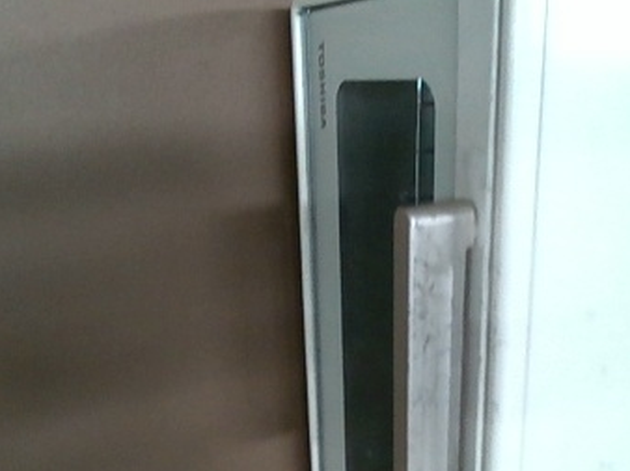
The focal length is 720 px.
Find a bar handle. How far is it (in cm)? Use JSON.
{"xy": [433, 235], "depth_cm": 24.3}
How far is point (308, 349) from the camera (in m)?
0.424
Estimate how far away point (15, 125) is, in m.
0.348
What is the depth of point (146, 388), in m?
0.414
